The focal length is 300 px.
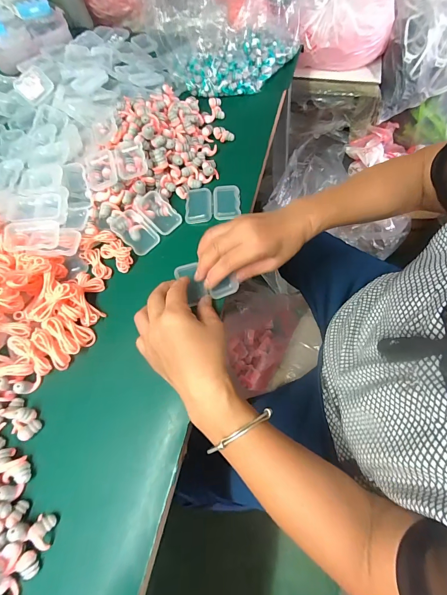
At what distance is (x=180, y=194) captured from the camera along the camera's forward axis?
1.415 feet

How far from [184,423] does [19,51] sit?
71.9 cm

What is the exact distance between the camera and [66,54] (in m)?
0.583

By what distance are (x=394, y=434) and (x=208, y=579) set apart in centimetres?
82.6

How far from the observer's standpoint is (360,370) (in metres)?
0.315

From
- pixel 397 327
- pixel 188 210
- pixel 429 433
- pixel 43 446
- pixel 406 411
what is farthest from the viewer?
pixel 188 210

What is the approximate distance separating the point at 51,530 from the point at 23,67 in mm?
704

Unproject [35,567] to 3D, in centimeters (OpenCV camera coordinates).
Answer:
(-15.0, 22.2, 28.8)

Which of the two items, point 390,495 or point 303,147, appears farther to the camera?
point 303,147

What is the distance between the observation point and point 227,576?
0.819 metres

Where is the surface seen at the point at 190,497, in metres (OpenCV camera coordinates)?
(-0.041, 0.303, 0.492)

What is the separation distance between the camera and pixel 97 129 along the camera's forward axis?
1.436 ft

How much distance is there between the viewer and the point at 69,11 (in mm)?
694

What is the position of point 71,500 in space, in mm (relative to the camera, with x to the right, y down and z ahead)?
(-134, 186, 314)

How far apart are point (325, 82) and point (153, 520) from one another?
2.636 feet

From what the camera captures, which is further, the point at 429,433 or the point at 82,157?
the point at 82,157

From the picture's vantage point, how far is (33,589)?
0.944ft

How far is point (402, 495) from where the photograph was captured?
0.238 metres

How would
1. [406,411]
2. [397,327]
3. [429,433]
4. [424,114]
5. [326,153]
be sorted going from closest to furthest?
[429,433] < [406,411] < [397,327] < [424,114] < [326,153]

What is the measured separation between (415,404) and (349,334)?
5.94 inches

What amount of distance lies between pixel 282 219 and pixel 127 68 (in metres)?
0.451

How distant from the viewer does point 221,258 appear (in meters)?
0.327
